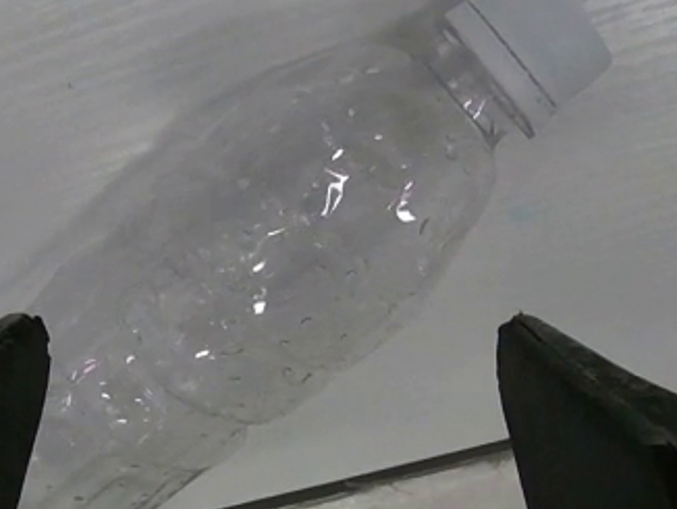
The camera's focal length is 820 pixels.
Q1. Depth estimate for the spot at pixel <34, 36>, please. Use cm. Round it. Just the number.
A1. 20

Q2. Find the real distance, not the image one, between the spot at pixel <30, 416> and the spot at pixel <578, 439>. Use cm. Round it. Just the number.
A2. 9

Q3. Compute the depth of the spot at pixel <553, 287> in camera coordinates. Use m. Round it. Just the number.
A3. 0.23

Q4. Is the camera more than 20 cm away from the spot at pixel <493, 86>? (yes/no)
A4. no

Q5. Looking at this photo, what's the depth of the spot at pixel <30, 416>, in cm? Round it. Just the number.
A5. 14

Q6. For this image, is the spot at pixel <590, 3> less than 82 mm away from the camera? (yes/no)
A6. no

